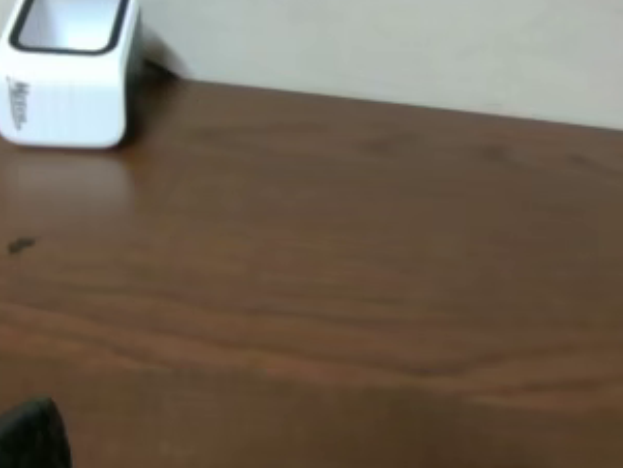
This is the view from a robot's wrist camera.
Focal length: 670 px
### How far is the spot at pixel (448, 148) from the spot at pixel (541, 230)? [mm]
123

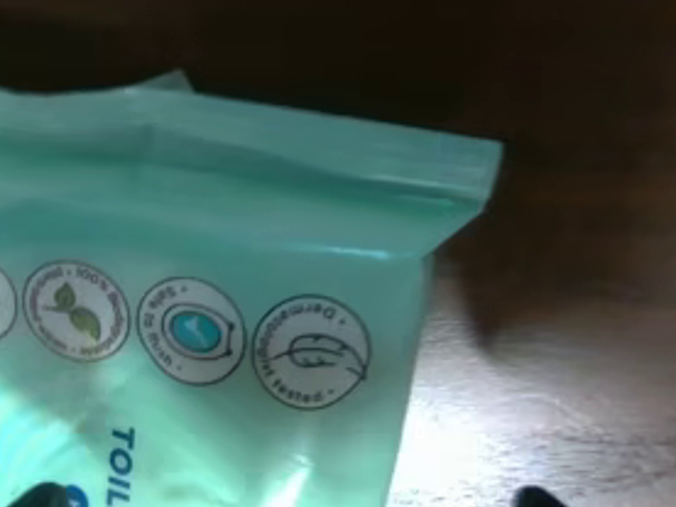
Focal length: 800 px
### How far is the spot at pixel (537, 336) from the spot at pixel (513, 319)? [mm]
4

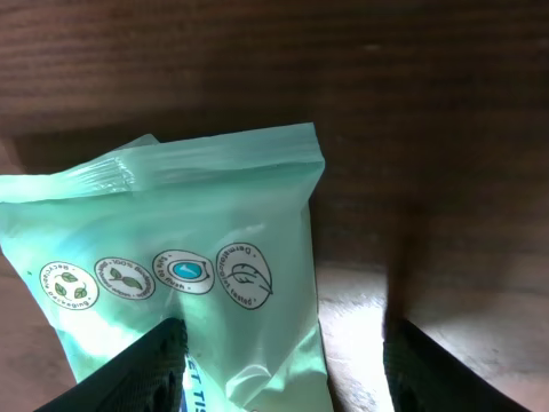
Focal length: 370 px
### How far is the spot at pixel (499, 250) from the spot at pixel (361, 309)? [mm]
35

